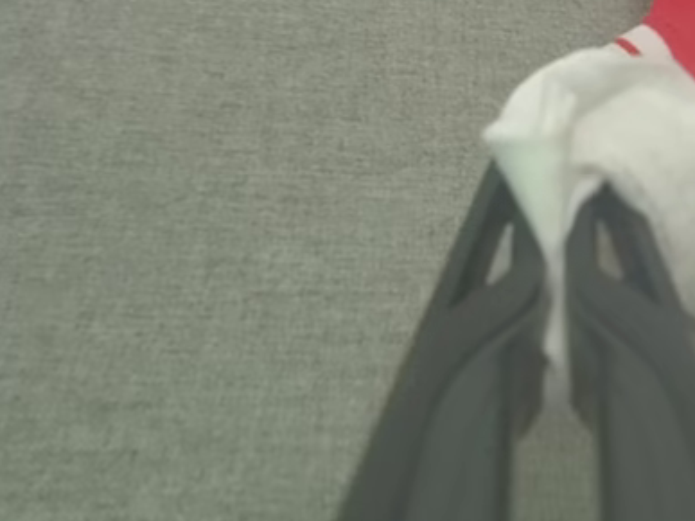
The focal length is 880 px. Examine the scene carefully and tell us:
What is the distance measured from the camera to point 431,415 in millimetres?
69

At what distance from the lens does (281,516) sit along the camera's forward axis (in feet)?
0.505

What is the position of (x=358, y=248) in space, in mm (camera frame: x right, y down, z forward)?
(2, -3, 181)

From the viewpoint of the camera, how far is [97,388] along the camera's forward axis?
16.7cm

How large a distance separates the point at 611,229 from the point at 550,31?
0.145 m

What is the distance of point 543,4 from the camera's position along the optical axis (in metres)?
0.226

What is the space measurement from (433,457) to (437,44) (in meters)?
0.164

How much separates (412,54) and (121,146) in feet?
0.219

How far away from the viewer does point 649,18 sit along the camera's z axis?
0.717 feet

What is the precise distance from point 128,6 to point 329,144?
0.219 ft

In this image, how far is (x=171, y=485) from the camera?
158 millimetres

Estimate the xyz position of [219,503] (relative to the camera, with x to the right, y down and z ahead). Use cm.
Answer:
(-1.9, 3.7, 15.6)

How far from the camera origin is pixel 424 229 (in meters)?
0.183

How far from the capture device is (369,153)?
0.195 metres

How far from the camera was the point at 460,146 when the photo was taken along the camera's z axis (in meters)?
0.196

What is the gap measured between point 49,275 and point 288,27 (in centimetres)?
7.9

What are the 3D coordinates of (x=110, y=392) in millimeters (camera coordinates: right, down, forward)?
(-38, 21, 167)
